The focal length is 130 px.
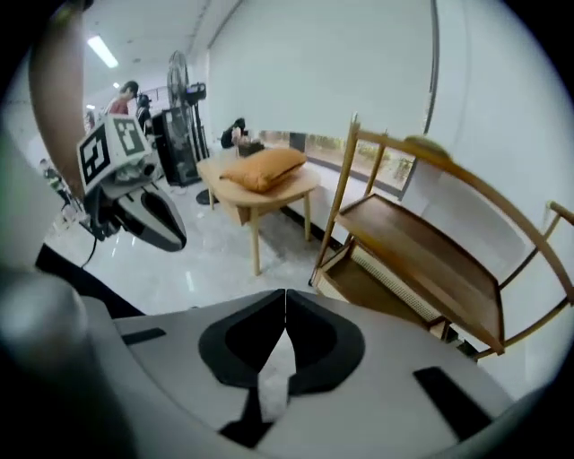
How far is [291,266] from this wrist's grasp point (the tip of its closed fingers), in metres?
0.667

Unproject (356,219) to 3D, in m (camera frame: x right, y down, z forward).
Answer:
(0.192, -0.020, 0.353)

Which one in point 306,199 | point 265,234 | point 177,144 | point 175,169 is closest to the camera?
point 306,199

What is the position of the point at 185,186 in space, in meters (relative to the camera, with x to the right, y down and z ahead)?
(-1.400, -0.545, 1.575)

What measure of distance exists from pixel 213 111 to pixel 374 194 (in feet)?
10.189

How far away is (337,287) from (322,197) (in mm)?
477

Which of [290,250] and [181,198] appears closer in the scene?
[290,250]

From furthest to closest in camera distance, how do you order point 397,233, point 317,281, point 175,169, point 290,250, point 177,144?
point 175,169 > point 177,144 > point 290,250 > point 317,281 > point 397,233

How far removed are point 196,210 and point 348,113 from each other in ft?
4.627

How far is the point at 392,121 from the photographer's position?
45.4 cm

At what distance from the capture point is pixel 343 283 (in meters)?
0.614

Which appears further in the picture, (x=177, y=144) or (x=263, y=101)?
(x=177, y=144)

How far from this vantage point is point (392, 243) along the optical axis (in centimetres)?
28.8

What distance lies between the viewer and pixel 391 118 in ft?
1.475

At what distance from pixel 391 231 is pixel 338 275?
406mm

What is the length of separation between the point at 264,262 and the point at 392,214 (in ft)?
2.172

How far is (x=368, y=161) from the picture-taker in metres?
0.713

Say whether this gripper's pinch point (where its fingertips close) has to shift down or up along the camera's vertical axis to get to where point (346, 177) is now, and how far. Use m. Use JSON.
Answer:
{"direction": "up", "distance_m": 0.183}

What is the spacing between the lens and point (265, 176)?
39.4cm

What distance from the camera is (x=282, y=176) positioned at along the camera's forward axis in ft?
1.543

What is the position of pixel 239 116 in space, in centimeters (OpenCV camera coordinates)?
(-62.1, -141.5, 142.2)

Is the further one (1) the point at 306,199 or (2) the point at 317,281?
(1) the point at 306,199

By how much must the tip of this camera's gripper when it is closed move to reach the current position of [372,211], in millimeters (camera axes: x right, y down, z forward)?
(275, -101, 279)

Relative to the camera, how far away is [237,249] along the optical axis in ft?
2.723

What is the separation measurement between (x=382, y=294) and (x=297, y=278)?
44.7 centimetres

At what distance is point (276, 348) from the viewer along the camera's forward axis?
0.441 meters

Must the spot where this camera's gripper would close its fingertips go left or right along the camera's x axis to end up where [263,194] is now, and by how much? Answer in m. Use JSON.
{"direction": "left", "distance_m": 0.073}
